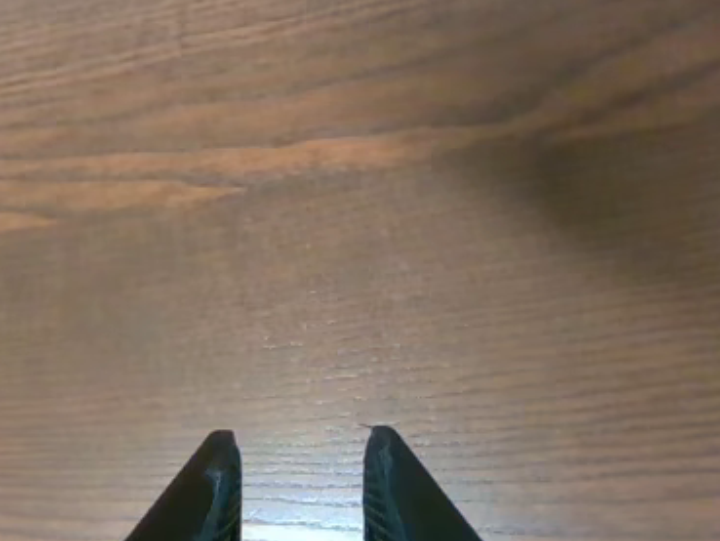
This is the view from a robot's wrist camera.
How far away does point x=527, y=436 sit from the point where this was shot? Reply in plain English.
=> I'd estimate 10.6 inches.
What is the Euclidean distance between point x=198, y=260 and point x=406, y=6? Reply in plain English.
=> Best guess: 6.3 inches.
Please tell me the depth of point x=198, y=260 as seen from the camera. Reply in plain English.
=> Point x=198, y=260 sits about 12.0 inches away.
